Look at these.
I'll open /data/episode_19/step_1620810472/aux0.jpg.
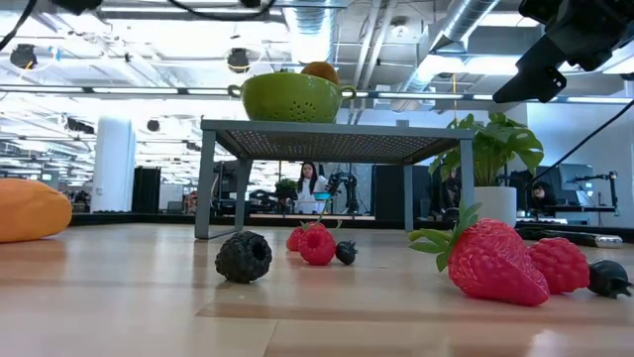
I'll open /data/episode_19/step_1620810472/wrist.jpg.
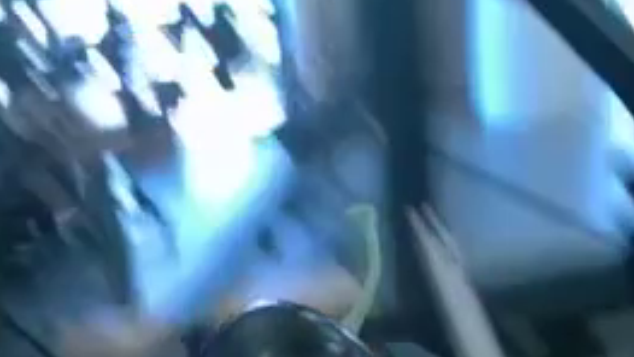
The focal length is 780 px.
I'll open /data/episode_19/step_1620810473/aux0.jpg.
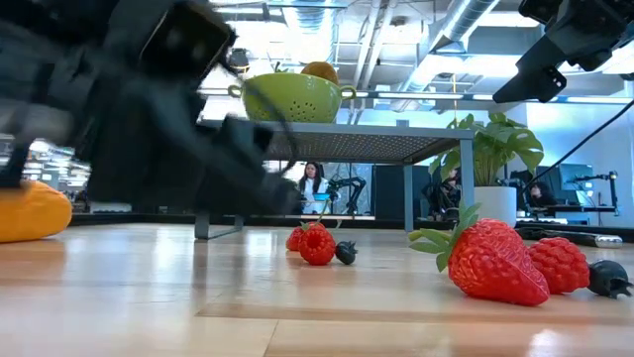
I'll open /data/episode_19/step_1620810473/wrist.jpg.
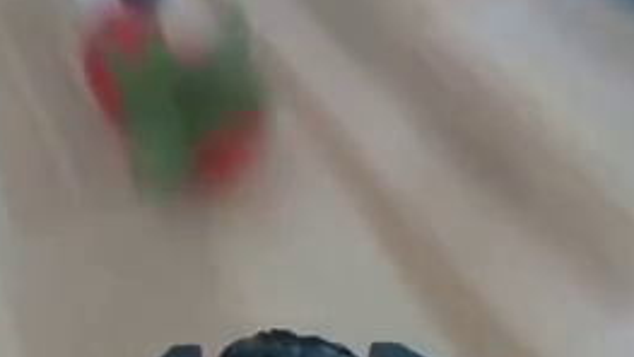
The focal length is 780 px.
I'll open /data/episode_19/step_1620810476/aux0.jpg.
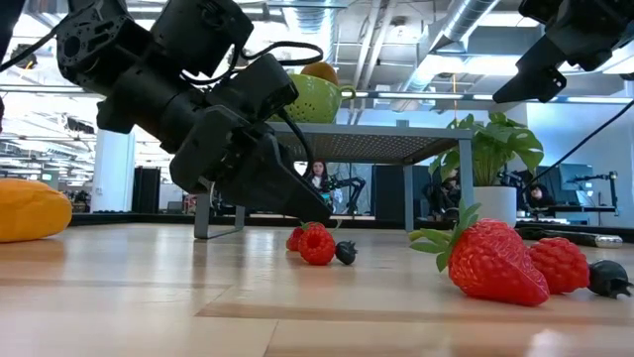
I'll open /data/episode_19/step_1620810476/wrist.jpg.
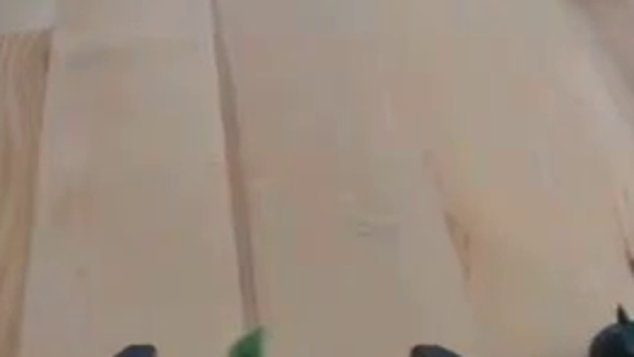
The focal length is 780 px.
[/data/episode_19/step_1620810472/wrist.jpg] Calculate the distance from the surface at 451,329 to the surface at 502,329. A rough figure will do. 9 centimetres
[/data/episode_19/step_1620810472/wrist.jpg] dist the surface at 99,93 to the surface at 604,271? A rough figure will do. 163 centimetres
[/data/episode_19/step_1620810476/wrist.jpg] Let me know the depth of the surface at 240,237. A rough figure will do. 16 centimetres
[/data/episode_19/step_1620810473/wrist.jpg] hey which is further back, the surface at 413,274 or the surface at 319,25 the surface at 319,25
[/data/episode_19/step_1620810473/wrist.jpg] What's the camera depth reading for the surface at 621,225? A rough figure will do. 18 centimetres
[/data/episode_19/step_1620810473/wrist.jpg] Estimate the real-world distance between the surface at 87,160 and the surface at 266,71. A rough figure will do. 6 centimetres
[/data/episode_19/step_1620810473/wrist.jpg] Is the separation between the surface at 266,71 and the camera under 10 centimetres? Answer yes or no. no
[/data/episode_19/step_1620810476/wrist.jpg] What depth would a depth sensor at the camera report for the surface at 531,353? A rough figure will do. 15 centimetres
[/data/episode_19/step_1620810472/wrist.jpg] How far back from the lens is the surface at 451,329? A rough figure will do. 57 centimetres
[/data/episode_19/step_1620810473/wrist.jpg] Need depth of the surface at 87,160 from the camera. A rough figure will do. 19 centimetres
